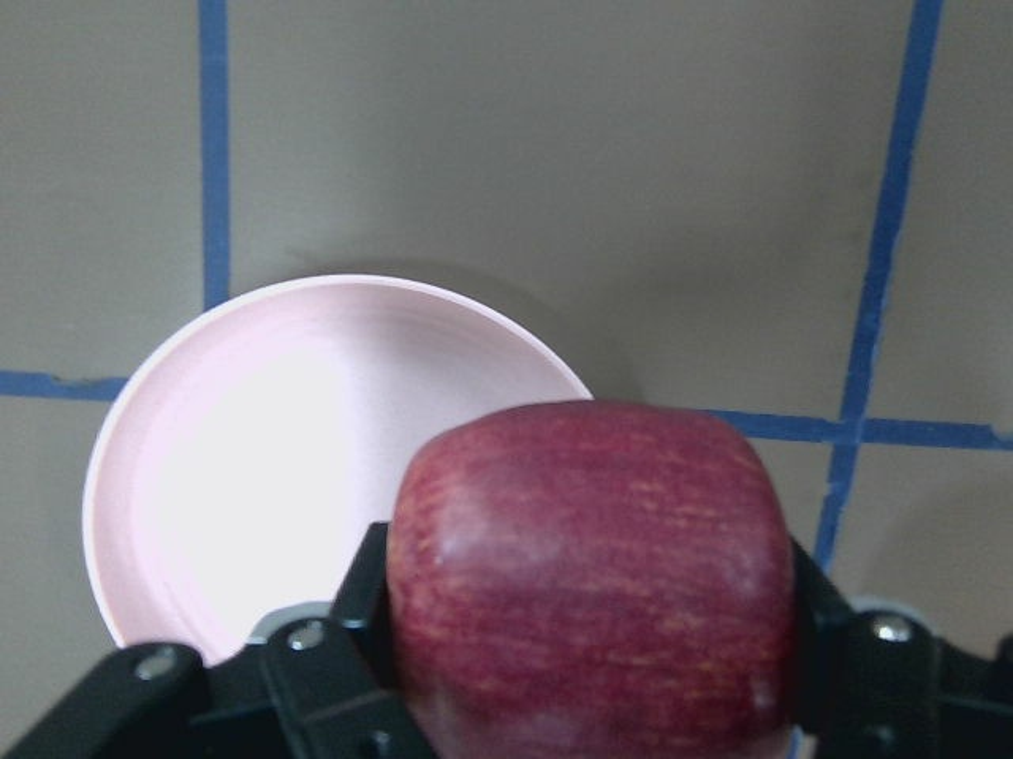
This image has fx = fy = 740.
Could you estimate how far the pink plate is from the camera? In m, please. about 0.284 m
